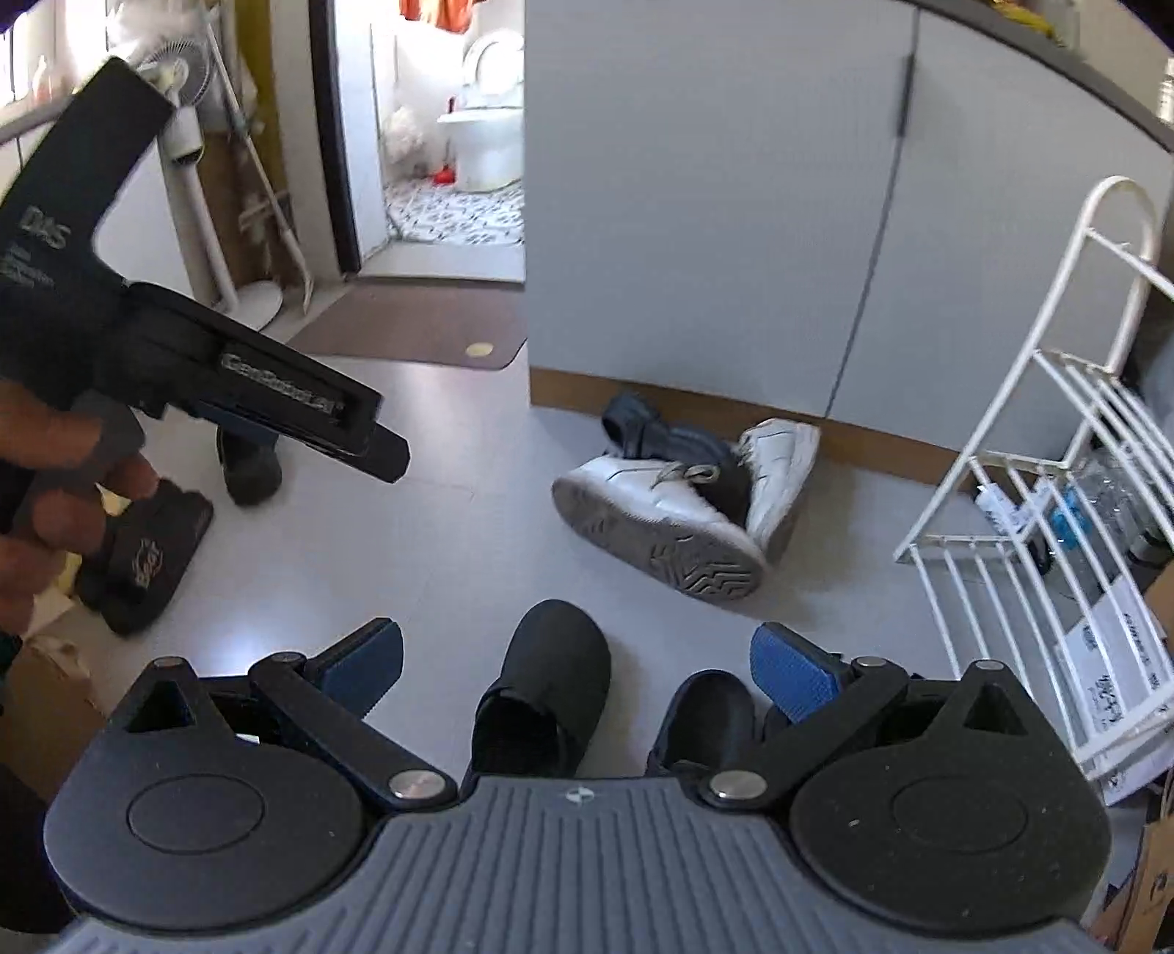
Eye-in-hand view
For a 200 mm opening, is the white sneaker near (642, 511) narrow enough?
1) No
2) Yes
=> 2
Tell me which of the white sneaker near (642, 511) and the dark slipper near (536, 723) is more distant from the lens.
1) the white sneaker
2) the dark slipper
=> 1
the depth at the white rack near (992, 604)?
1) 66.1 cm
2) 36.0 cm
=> 1
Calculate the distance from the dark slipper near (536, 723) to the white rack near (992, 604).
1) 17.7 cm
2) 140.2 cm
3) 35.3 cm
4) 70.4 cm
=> 4
